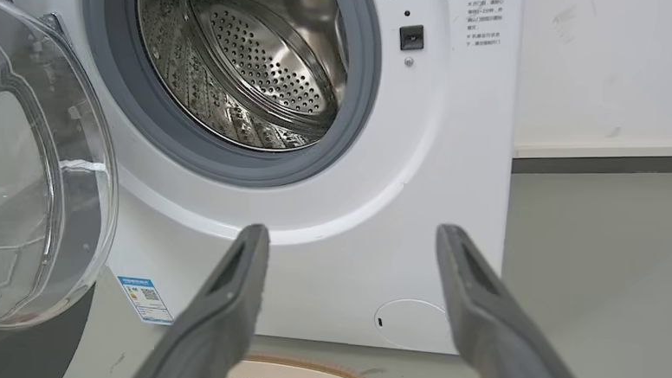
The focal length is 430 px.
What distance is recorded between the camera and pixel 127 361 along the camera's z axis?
74.1cm

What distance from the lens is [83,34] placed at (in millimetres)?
507

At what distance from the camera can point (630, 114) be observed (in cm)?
93.5

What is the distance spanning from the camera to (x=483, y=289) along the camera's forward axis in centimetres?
8.8

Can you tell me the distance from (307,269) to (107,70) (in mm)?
352

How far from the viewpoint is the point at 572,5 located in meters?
0.862

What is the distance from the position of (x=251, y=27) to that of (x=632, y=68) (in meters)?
0.786

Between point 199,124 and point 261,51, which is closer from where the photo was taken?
point 199,124

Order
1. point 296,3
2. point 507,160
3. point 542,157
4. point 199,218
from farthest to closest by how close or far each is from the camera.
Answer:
point 542,157
point 296,3
point 199,218
point 507,160

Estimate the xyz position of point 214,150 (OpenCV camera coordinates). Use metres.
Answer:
(-0.165, -0.052, 0.584)

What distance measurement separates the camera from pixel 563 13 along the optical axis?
0.874 meters

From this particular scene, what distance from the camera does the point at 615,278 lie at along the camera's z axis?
2.416 feet

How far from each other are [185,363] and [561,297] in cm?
78.7

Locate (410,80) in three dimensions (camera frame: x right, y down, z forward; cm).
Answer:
(7.5, -10.9, 43.7)

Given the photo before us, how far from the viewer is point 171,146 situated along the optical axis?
565 mm

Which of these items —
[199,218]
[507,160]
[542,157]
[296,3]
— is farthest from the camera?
[542,157]

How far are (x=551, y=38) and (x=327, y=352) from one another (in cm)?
77.7

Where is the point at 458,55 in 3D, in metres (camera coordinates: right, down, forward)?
(0.111, -0.121, 0.394)

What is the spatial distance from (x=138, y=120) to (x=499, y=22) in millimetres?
435

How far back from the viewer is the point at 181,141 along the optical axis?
0.570 meters

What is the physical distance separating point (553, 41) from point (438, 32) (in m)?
0.638

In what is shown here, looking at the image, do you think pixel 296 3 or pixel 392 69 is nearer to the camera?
pixel 392 69
